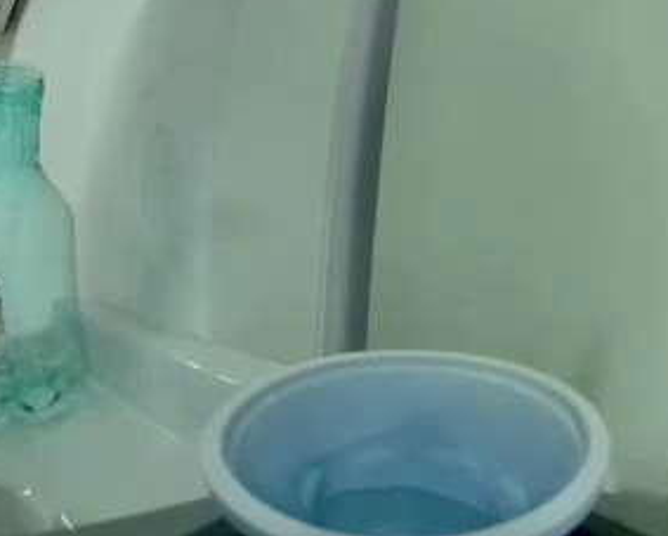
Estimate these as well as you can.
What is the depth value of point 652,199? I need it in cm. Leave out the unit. 18.1
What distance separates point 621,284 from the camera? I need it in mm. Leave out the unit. 194
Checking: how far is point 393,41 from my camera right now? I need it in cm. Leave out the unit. 30.4
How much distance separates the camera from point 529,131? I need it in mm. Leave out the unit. 233
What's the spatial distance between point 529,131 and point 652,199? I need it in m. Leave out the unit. 0.102
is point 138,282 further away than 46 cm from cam Nope.
